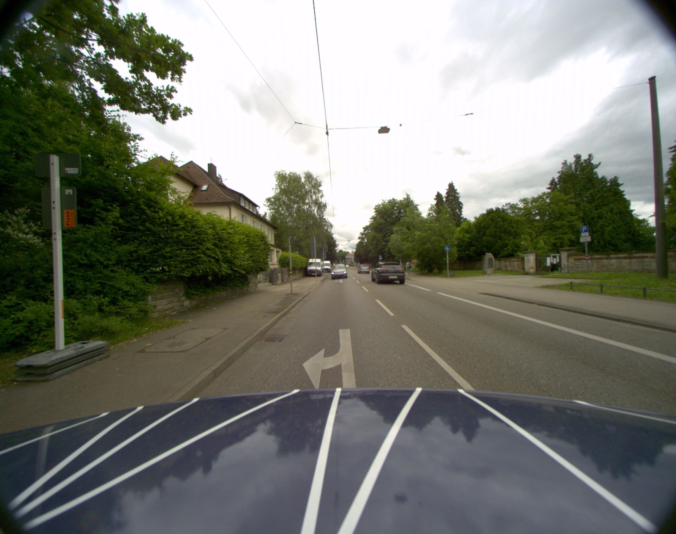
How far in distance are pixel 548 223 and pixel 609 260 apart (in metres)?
41.8

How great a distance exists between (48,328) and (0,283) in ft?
4.36

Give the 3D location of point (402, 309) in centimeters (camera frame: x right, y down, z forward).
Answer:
(199, 125, 751)

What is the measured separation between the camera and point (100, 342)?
14.8ft

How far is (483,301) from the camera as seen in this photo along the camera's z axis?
8.65 metres

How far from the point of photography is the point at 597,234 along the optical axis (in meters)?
40.0

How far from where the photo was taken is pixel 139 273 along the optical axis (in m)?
6.13

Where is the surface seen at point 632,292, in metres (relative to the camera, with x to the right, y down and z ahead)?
(10.43, 0.83, 8.46)

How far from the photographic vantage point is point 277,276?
19772 millimetres

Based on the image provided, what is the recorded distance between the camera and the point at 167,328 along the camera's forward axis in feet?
19.2

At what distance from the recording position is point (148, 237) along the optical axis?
6.21m

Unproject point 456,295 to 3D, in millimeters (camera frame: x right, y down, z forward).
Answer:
(5106, 1112, 10369)

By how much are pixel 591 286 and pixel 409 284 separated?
325 inches

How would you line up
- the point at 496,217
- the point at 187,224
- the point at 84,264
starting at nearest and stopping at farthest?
the point at 84,264
the point at 187,224
the point at 496,217

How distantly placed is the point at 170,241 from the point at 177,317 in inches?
100

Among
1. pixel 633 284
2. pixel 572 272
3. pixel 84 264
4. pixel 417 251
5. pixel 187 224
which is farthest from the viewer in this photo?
pixel 417 251

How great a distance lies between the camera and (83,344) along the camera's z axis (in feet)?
14.6

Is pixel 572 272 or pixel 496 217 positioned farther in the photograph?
pixel 496 217

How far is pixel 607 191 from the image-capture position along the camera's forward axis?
40.5 meters

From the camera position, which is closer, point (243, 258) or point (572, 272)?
point (243, 258)

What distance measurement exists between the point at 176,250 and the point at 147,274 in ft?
3.11

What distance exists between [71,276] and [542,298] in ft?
43.9

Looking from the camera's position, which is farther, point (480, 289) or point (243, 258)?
point (480, 289)
